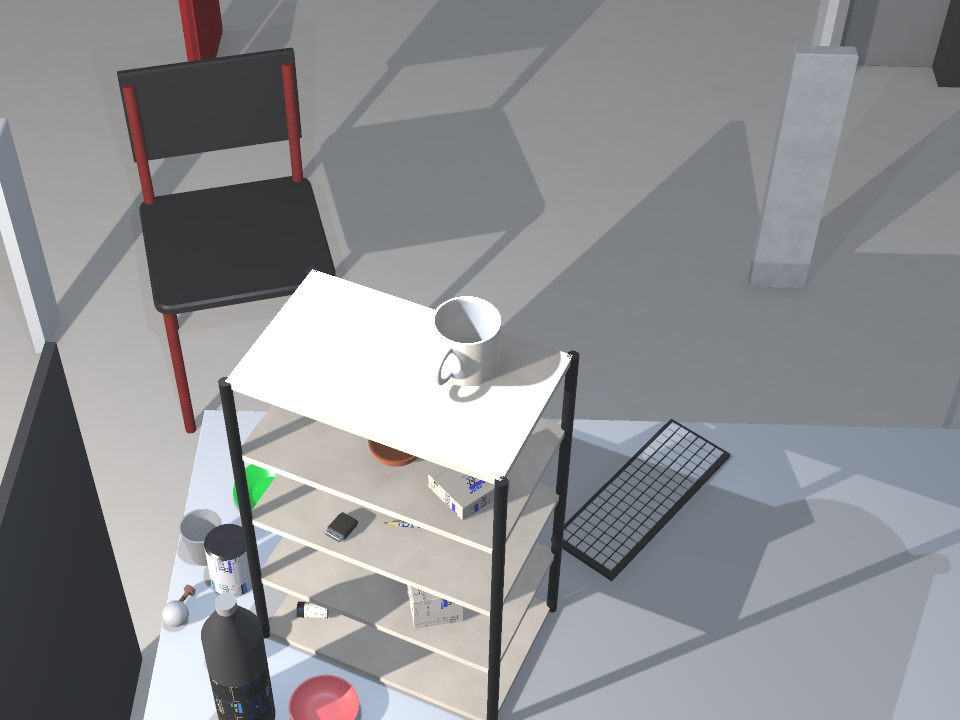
The battery seen at [311, 611] is how far from the camera in feet? Just the number.
8.0
Does the spot at pixel [591, 259] lie farther from the camera than the bottle seen at [237, 662]? Yes or no?
yes
What's the z-distance of the mug seen at [465, 328] from the camera in feet? Just the number.
6.7
At what distance from the camera does the spot at pixel [955, 182] appear in feet? Just the number.
15.2
What depth would a depth sensor at the camera report for the can seen at [227, 559] in feet? Just the number.
7.9
Which one is closer up, the spot at pixel [340, 664] or the spot at pixel [443, 120]?
spot at pixel [340, 664]
